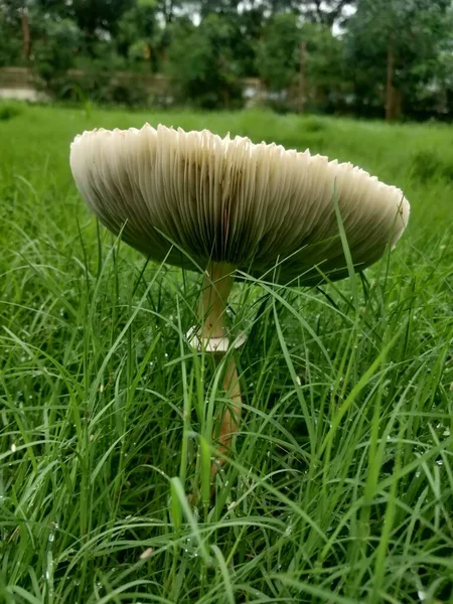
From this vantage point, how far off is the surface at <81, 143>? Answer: Approx. 17.4in.
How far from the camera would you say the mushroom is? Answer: Approx. 17.4in.
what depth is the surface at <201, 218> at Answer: Approx. 17.4in.
